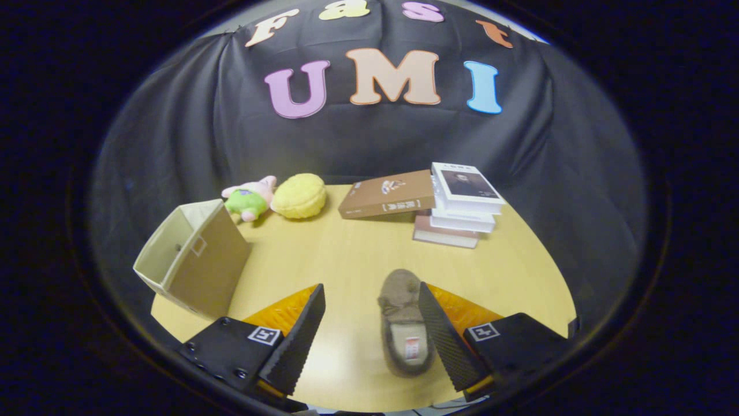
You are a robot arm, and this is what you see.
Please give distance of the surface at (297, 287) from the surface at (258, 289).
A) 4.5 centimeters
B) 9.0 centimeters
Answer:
B
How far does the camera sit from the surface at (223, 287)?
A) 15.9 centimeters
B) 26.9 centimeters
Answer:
B
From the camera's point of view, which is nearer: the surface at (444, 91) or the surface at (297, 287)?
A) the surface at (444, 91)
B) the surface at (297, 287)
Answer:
B
